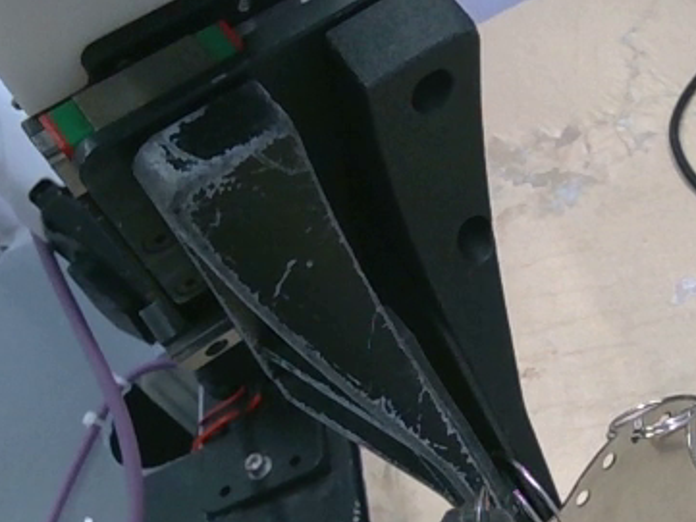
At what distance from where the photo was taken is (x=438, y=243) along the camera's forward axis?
0.147 m

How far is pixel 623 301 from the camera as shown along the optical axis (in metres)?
0.397

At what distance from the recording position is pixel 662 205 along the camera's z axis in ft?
1.404

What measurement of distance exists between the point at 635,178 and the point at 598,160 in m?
0.031

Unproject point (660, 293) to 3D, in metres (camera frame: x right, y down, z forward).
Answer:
(0.151, 0.015, 0.388)

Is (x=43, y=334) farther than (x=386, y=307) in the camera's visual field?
Yes

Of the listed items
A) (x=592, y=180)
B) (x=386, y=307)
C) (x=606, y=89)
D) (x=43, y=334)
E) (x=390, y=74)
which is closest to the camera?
(x=390, y=74)

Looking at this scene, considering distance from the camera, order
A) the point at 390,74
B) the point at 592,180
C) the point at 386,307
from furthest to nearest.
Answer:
the point at 592,180 > the point at 386,307 > the point at 390,74

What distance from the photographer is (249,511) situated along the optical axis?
1.370 ft

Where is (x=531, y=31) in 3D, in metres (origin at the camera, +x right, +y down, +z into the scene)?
(0.133, -0.165, 0.608)

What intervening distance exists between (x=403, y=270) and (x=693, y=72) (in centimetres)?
40.9

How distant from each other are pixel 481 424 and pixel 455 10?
0.079 metres

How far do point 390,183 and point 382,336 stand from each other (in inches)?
1.17

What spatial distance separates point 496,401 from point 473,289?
0.081 feet

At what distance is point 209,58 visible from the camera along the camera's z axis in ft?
0.421

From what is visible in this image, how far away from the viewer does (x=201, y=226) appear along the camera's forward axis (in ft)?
0.409

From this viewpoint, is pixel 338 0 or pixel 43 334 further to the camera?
pixel 43 334

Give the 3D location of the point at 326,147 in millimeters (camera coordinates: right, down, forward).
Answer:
(-3, -18, 142)

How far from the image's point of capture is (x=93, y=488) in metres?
0.482

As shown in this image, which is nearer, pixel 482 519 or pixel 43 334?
pixel 482 519

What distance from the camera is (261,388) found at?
464mm

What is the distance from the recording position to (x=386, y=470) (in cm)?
40.0

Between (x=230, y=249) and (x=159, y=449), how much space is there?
375mm
